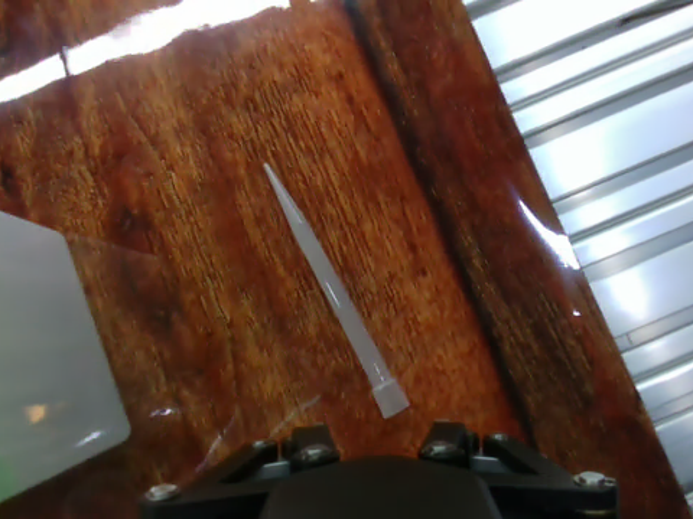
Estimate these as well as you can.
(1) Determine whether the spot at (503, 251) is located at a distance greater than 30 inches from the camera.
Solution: no
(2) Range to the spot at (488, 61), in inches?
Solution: The camera's distance to the spot at (488, 61) comes out to 13.7 inches.
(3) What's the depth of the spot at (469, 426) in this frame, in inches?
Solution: The spot at (469, 426) has a depth from the camera of 12.9 inches.
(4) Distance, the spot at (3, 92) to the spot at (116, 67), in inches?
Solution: As the crow flies, the spot at (3, 92) to the spot at (116, 67) is 2.5 inches.
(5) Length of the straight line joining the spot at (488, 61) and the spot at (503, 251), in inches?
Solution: The direct distance between the spot at (488, 61) and the spot at (503, 251) works out to 4.1 inches.
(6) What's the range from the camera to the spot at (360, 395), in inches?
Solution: The z-distance from the camera to the spot at (360, 395) is 13.2 inches.
